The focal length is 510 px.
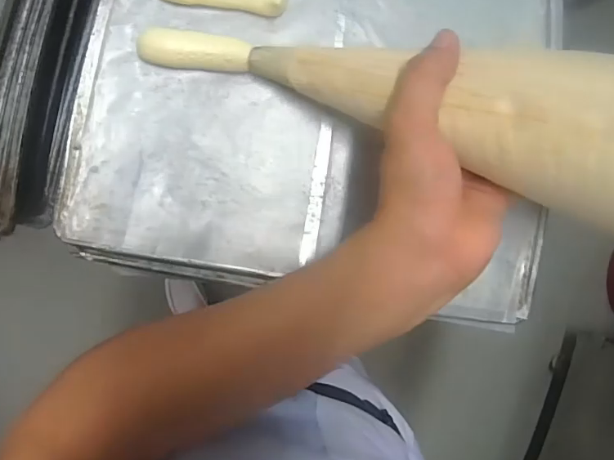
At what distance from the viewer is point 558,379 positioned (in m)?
1.448

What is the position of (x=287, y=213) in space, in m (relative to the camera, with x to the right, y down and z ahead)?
(-0.012, -0.011, 0.327)

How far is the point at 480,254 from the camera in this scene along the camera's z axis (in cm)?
25.5

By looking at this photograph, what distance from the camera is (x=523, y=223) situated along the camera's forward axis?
35.2cm

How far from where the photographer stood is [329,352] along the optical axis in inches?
10.12

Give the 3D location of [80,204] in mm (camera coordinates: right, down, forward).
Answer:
(-144, -17, 300)

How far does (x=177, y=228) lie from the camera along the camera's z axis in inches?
12.66

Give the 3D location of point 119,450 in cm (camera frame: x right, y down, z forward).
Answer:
(-10.5, 12.7, 25.5)

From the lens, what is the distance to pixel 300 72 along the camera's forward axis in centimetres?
28.7

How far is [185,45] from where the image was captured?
11.94 inches

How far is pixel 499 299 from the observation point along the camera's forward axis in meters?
0.338

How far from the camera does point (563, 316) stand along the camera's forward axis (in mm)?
1487
